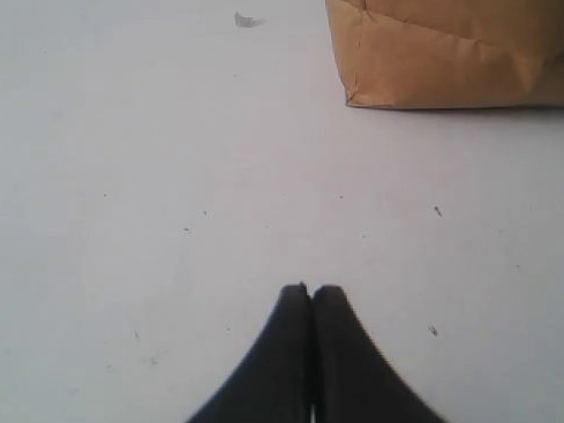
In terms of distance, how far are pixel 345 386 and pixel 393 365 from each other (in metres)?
0.152

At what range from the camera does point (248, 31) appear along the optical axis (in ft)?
1.487

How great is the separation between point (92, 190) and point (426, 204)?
0.185m

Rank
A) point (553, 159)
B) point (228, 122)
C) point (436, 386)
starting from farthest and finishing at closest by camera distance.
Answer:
point (228, 122) > point (553, 159) > point (436, 386)

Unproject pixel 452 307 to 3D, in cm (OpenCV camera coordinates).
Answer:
(7.2, 4.0, 24.0)

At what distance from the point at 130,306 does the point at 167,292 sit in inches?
0.66

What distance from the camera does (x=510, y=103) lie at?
0.315 m

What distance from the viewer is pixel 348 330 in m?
0.097

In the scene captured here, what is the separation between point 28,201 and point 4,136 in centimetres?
7.9

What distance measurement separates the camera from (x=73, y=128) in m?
0.377

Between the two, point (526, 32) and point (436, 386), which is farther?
point (526, 32)

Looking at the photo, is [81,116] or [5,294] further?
[81,116]

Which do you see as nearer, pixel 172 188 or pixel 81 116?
pixel 172 188

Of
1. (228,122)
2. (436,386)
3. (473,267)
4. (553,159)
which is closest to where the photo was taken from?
(436,386)

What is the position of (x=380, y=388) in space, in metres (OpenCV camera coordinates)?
(0.014, 0.024, 0.080)

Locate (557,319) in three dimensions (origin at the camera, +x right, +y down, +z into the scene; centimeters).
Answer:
(11.1, 4.3, 23.0)

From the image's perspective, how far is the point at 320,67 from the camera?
1.309ft

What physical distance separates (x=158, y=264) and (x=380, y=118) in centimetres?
16.0

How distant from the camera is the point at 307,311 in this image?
0.104 metres

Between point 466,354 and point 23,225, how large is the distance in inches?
9.12

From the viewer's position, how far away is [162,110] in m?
0.381

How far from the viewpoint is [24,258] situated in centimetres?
29.2

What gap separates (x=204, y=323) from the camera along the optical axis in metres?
0.249
